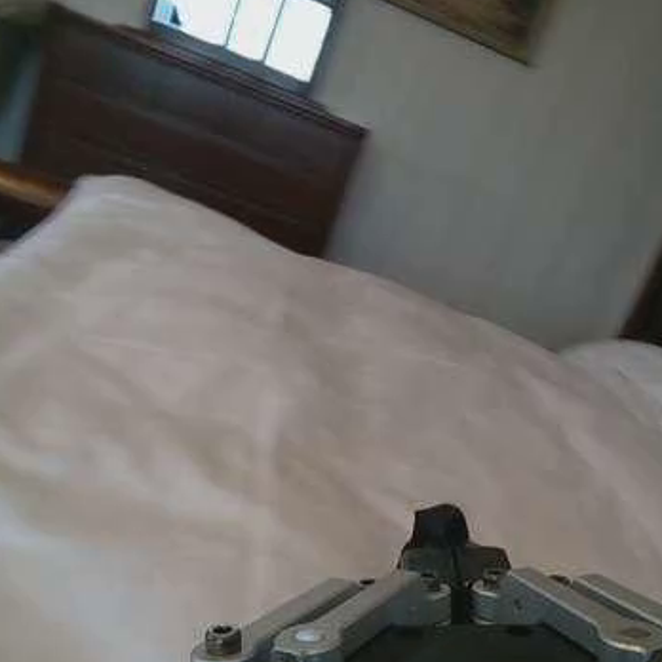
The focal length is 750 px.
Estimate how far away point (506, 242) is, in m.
3.536
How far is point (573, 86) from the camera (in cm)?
333.1
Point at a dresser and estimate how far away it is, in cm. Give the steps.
Position in the image: (132, 103)
Edge pixels: (38, 84), (347, 179)
Apparent span = √((347 − 38)² + (179 − 84)²) = 323 px
Real span ≈ 110.7 cm
Depth = focal length × real span ÷ apparent span = 750 × 110.7 ÷ 323 = 257.0 cm
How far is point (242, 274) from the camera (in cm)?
100.1
